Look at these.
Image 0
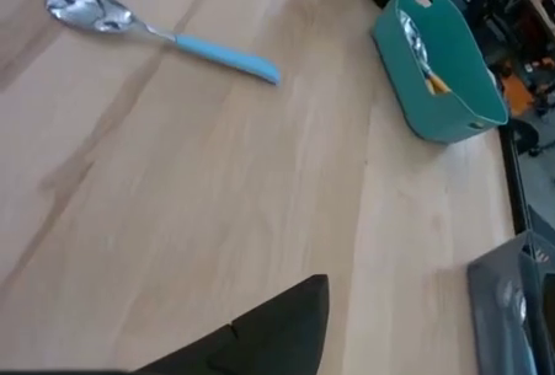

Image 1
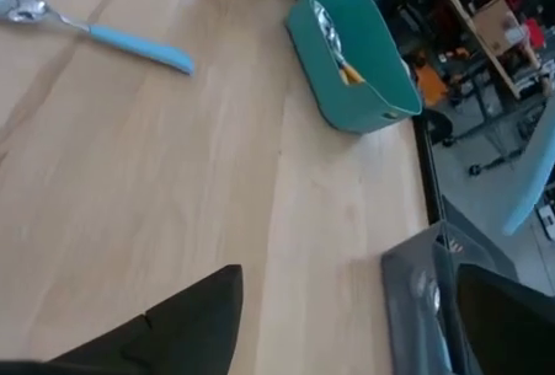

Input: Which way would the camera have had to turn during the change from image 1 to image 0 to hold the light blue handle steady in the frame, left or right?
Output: Right
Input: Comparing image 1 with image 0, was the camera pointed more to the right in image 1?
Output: Yes
